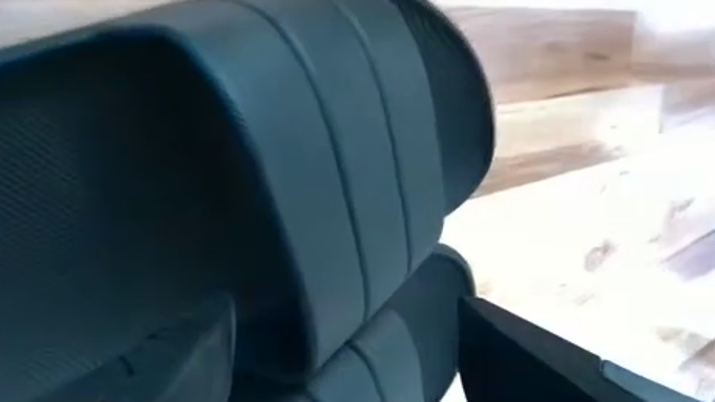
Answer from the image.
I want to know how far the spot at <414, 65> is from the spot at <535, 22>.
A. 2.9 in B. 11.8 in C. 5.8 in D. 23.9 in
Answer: C
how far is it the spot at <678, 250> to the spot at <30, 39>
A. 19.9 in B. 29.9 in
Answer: A
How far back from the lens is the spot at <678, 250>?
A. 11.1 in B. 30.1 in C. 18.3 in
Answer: C
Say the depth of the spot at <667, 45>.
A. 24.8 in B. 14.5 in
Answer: B
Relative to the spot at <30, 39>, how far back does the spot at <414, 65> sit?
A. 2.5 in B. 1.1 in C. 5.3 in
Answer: B
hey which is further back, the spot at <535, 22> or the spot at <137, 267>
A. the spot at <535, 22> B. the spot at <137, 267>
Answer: A
